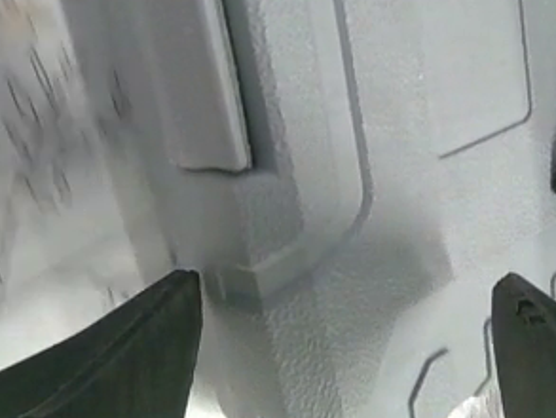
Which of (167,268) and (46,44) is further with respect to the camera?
(167,268)

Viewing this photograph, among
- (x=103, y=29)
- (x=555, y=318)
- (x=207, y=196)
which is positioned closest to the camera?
(x=555, y=318)

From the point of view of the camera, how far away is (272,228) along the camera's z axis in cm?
13.1

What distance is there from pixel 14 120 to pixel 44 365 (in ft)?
0.220

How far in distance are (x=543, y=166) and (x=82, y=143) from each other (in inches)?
4.04

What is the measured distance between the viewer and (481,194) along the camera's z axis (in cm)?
15.6

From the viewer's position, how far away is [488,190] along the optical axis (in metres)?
0.157

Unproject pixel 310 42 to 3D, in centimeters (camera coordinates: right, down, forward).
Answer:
(0.6, -2.8, 12.3)

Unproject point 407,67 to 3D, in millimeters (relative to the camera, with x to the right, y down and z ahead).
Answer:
(24, -27, 137)

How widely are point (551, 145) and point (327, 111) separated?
2.66 inches

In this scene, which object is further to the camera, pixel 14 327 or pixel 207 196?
pixel 14 327

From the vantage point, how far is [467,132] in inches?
5.91

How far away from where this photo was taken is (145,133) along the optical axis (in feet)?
0.499

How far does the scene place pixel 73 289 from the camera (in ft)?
0.536

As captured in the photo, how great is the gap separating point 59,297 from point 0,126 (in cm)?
3.8

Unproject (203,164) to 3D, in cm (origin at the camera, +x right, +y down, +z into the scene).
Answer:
(-1.2, -0.8, 13.0)

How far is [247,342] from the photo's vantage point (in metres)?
0.144

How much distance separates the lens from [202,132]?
12.7 cm

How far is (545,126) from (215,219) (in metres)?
0.081

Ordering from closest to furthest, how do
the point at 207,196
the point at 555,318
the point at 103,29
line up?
the point at 555,318 → the point at 207,196 → the point at 103,29

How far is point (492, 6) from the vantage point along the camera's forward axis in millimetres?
147

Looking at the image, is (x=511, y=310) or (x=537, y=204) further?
(x=537, y=204)

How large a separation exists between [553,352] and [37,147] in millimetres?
106
